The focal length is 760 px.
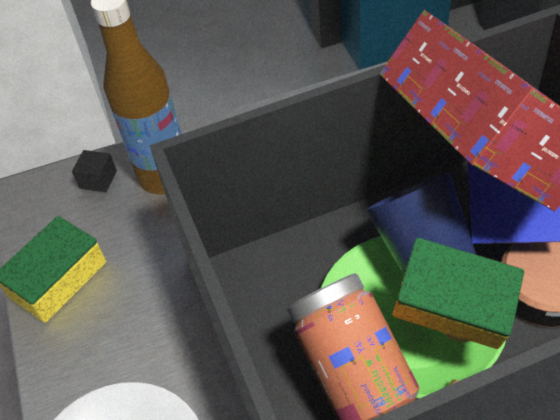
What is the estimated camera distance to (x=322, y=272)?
2.427 ft

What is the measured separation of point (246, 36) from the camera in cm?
215.1

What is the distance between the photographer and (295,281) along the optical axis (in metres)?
0.737

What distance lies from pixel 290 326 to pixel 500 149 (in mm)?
274

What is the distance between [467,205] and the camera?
2.540ft

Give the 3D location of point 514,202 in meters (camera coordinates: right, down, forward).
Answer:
(0.211, -0.006, 0.675)

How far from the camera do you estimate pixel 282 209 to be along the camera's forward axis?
29.56 inches

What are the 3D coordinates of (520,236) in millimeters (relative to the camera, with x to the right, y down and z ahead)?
(212, 23, 663)

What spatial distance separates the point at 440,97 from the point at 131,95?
294mm

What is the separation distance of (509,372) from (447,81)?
0.753 feet

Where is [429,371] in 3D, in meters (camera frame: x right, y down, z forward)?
(0.131, 0.141, 0.658)

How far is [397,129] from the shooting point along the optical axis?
72.8 centimetres

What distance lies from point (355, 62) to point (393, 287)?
1.398 m

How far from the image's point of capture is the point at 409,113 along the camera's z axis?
71.8 cm

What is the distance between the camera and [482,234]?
0.670 m

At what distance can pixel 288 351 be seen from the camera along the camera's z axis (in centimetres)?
69.1

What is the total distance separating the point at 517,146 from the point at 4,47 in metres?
1.362
